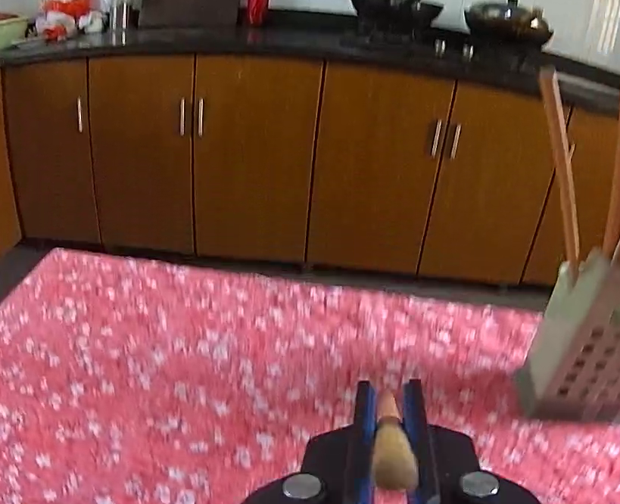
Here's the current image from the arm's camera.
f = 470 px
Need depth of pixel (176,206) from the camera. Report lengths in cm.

153.0 centimetres

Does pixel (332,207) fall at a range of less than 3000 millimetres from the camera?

Yes

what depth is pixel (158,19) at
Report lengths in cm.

166.7 centimetres

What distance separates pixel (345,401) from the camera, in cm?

31.9 centimetres

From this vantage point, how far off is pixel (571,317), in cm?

26.5 centimetres

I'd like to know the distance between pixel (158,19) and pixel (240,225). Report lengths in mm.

957 millimetres

